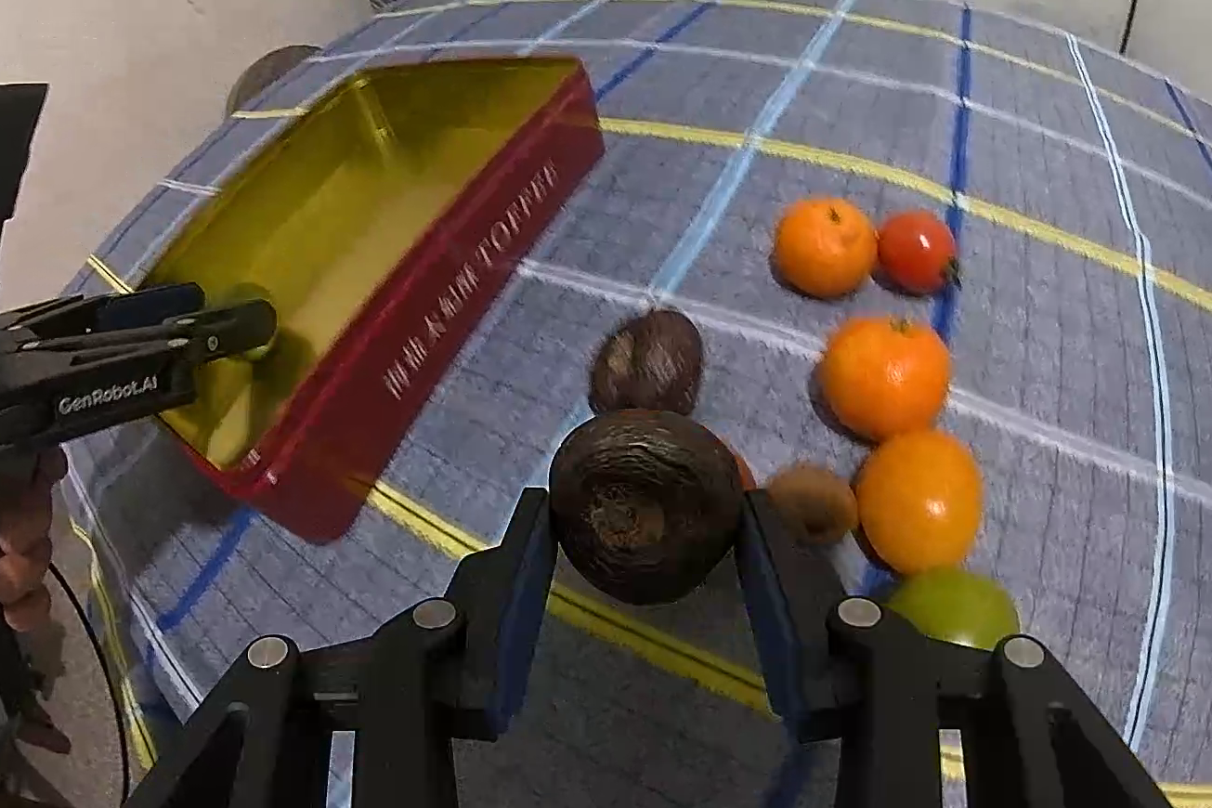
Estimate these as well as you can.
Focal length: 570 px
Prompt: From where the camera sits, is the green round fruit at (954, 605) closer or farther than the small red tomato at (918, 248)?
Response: closer

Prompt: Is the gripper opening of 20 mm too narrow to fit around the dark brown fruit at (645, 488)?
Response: Yep

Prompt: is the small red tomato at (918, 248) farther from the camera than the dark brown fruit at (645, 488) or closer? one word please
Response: farther

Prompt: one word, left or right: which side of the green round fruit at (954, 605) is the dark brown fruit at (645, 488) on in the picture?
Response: left

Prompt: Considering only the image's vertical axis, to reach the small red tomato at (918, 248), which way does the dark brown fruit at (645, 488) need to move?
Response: up

